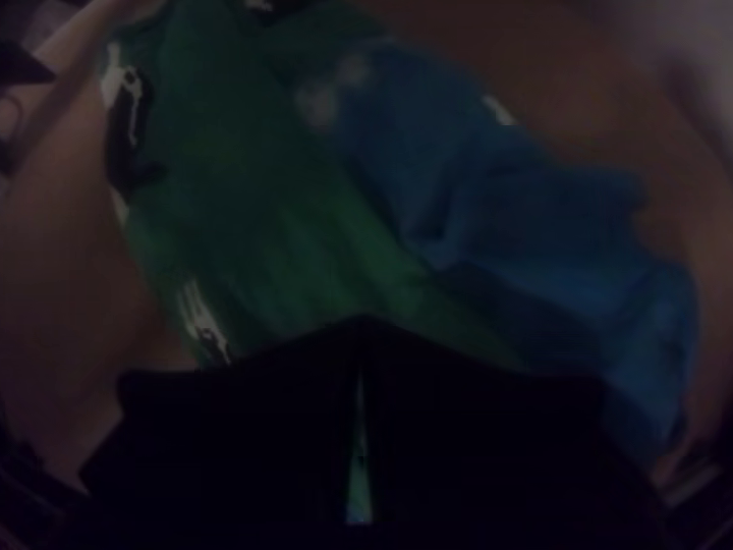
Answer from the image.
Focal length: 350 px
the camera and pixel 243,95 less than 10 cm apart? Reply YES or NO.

NO

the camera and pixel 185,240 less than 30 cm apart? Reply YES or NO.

YES

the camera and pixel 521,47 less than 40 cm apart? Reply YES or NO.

YES

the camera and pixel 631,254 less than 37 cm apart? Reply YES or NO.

YES

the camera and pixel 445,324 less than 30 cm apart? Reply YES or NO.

YES

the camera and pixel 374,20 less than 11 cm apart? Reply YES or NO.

NO

